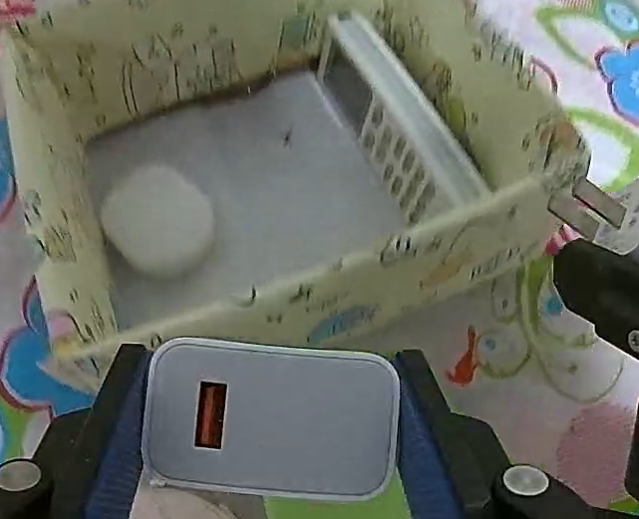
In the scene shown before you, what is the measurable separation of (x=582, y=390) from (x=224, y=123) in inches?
9.11

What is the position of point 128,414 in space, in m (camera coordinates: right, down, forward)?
(-0.031, 0.026, 0.095)

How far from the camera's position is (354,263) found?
0.626 ft

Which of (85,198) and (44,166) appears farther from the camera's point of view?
(85,198)

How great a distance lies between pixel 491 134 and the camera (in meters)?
0.261

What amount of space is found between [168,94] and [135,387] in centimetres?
22.3

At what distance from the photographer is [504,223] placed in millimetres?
212

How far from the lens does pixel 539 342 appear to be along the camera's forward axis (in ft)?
0.948

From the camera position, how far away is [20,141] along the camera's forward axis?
0.205 metres

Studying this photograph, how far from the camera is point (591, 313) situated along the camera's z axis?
0.140m

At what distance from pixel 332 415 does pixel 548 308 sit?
0.717 feet

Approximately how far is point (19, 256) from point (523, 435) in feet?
0.870

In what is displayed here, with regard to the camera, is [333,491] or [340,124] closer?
[333,491]

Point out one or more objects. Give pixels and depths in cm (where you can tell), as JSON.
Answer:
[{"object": "grey USB charger block", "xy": [272, 429], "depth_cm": 10.8}, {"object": "pale yellow cartoon-print box", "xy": [160, 305]}, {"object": "white remote", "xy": [400, 130], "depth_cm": 27.3}, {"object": "white oval case", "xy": [158, 220], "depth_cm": 27.3}]

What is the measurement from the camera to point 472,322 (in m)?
0.291

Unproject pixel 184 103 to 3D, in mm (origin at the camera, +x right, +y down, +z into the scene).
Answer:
(-73, -85, 320)

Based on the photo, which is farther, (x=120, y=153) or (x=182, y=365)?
(x=120, y=153)

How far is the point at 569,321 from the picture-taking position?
0.964 ft
